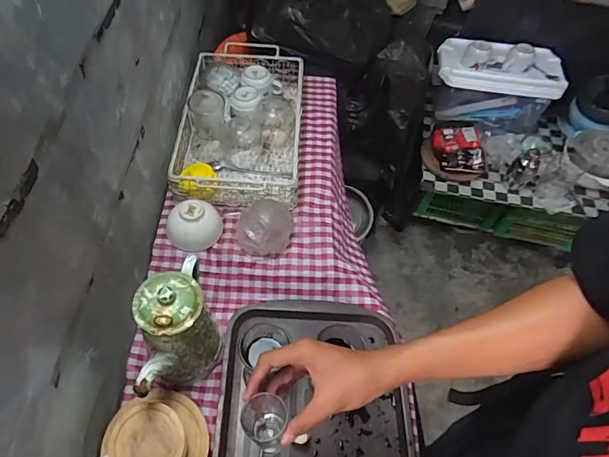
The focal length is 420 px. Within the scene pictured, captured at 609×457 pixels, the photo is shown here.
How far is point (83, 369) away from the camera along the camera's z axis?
0.544 metres

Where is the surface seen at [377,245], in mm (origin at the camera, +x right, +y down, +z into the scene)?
(294, 68, 1773)

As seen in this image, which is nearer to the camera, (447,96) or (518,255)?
(447,96)

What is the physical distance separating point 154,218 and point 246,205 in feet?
0.616

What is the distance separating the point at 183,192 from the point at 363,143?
74.5 centimetres

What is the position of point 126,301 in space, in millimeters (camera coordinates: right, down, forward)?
(-297, 123, 685)

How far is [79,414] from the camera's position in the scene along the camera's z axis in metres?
0.540

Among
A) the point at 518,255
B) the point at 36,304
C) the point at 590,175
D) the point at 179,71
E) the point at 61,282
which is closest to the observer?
the point at 36,304

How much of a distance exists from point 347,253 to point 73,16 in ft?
2.100

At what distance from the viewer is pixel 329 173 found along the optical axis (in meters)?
0.956

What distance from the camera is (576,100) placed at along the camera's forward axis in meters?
1.574

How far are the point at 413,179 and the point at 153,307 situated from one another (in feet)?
4.035

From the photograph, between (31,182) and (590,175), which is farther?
(590,175)

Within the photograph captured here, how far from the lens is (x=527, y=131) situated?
1.675 metres

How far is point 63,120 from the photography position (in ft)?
1.469

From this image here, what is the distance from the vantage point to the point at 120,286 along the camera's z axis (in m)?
0.669

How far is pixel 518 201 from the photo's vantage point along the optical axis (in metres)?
1.471

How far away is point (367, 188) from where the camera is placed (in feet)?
5.116

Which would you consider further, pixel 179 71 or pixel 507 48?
pixel 507 48

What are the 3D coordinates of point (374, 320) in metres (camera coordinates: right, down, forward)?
(0.126, 0.169, 0.793)

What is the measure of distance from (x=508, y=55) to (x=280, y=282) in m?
1.245

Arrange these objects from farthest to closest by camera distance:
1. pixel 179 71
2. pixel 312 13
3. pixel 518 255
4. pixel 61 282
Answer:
pixel 518 255 → pixel 312 13 → pixel 179 71 → pixel 61 282

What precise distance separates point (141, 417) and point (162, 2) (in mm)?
705
